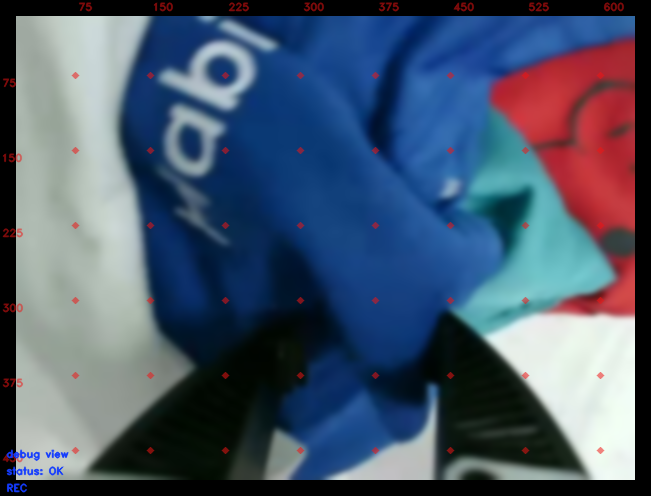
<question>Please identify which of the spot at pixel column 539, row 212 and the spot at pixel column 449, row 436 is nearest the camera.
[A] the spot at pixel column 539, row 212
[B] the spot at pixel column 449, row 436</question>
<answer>[B]</answer>
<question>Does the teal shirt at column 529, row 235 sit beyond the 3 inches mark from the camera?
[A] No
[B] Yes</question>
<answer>[B]</answer>
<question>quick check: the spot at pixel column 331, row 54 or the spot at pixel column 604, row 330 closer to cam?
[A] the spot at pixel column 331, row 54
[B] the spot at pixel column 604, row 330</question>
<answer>[A]</answer>
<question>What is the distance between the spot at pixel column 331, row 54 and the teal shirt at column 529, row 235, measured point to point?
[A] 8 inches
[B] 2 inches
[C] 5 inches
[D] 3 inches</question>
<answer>[D]</answer>
